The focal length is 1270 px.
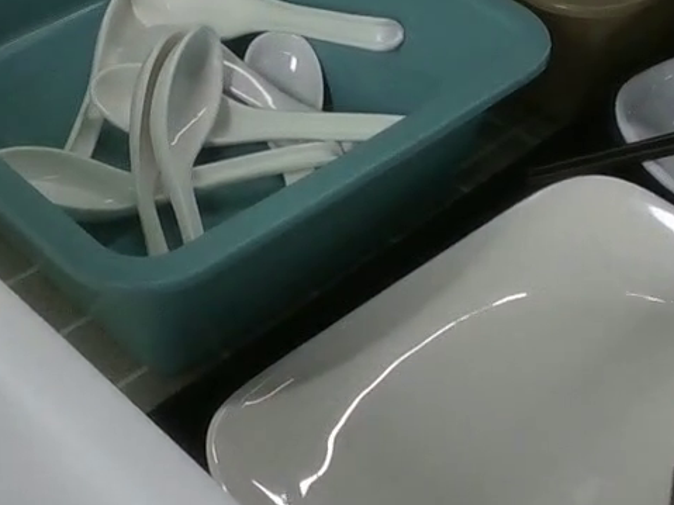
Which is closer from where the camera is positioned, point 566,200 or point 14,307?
point 14,307

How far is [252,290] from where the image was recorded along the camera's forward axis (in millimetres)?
482

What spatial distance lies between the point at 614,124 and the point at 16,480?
1.201 feet

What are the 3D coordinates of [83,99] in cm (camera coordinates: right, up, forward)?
(-12.7, 7.7, 63.1)

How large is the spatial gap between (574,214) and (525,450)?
0.368ft

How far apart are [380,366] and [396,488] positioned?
5.2cm

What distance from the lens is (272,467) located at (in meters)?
0.456

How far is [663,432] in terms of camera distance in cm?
48.2

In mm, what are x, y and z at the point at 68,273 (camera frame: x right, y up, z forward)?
(-91, -7, 426)

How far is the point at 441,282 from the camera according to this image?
516 millimetres

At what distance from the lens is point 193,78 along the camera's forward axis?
589 millimetres

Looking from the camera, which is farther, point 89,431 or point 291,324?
point 291,324

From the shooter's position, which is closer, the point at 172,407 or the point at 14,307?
the point at 14,307

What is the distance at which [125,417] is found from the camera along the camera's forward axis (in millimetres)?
309

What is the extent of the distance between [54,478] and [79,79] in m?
0.363

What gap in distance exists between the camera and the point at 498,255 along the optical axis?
0.525 metres

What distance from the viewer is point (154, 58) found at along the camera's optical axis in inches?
22.51

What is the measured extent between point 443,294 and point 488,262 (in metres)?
0.025

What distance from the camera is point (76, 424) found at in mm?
307

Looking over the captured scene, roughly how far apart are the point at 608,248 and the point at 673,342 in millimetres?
46

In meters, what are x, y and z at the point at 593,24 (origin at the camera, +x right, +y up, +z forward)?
(0.109, 0.097, 0.542)
